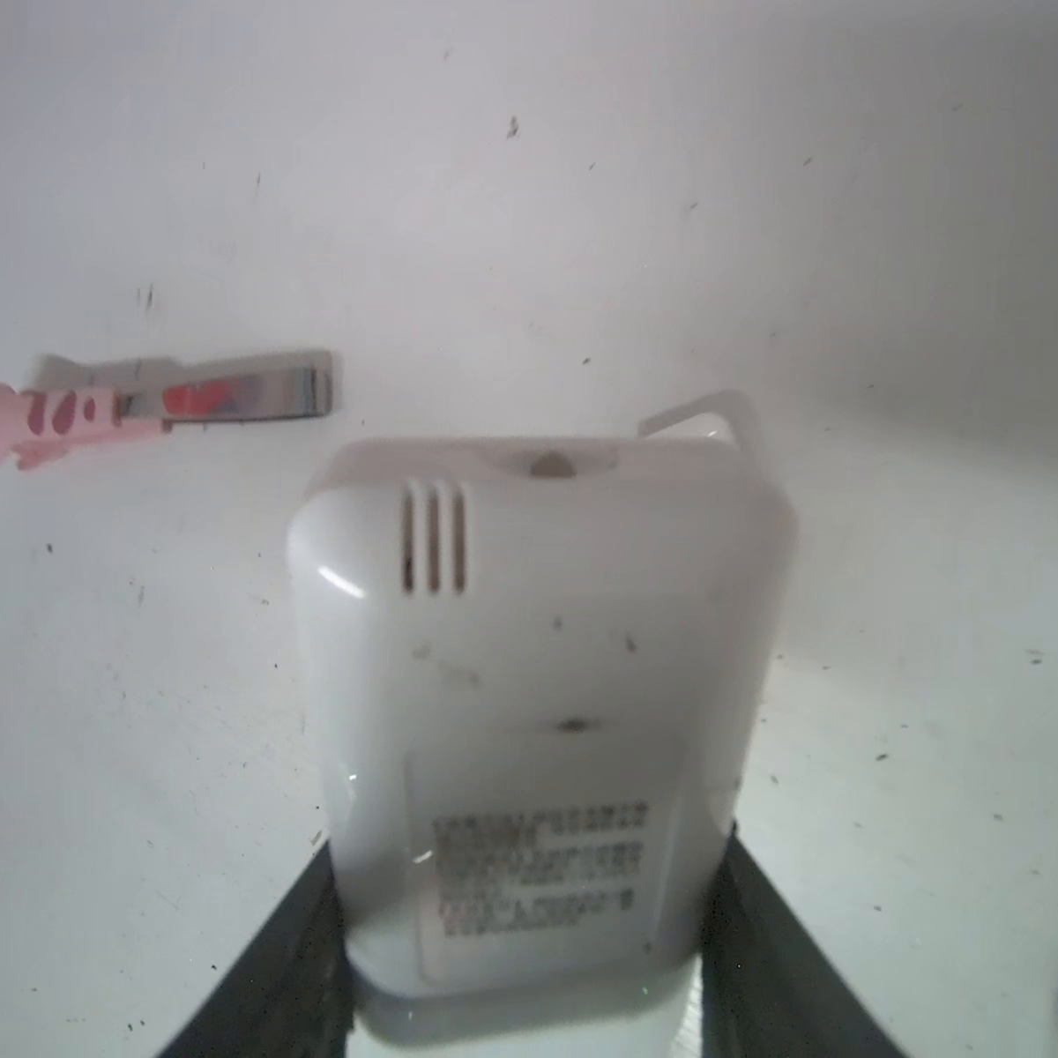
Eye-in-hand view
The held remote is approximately 2 inches in width.
